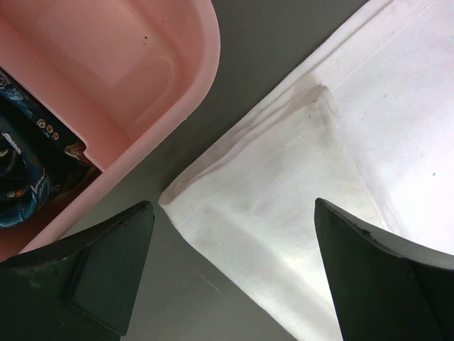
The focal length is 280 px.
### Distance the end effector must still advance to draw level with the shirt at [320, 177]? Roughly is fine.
About 38 millimeters

